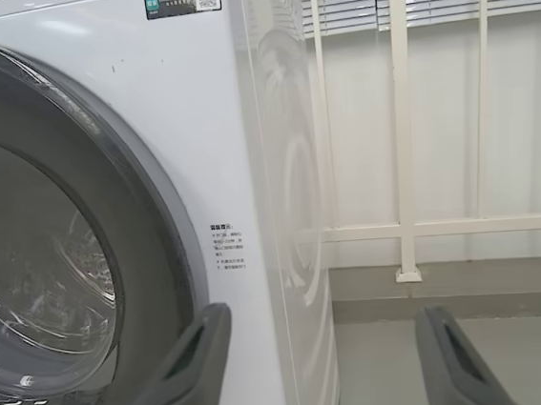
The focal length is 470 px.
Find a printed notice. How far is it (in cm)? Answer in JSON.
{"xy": [226, 238], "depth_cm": 44.4}
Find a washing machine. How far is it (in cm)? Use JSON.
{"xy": [10, 64], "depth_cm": 36.2}
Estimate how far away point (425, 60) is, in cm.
116.1
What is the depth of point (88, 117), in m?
0.376
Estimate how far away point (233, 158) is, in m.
0.419
